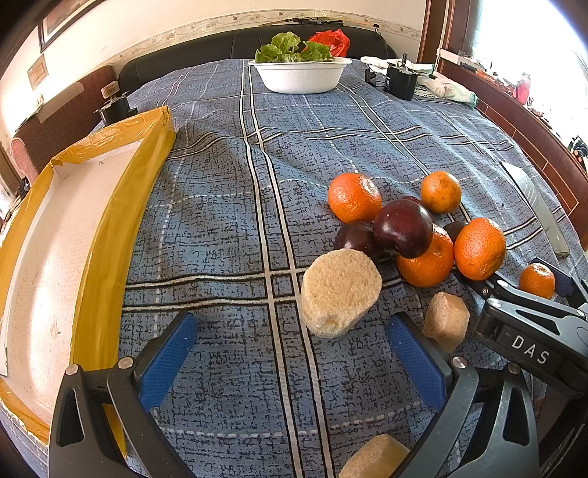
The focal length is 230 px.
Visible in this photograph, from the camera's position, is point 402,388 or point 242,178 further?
point 242,178

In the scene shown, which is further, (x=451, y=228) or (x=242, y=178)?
(x=242, y=178)

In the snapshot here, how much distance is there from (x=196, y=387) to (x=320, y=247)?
10.7cm

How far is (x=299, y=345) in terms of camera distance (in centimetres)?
10.4

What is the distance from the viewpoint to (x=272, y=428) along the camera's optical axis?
0.08 meters

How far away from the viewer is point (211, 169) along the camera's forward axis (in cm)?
17.9

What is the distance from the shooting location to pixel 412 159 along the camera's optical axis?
19.1 centimetres

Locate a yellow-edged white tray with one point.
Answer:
(92, 239)

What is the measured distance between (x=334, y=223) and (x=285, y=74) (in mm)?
230

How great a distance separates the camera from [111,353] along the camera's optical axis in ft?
0.29

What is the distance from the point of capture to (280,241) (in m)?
0.14

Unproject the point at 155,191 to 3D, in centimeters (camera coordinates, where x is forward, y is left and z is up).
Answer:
(16.7, 12.1, 4.9)

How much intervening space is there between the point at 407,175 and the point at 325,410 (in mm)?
186

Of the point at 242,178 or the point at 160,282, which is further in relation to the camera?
the point at 242,178

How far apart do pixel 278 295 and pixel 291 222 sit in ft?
0.17

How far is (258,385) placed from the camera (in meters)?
0.09

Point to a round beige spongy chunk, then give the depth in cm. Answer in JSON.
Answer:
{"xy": [340, 292], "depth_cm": 9.0}

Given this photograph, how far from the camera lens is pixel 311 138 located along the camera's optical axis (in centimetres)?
20.1

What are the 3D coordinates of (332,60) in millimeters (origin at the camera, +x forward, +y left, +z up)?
(264, -63, 299)
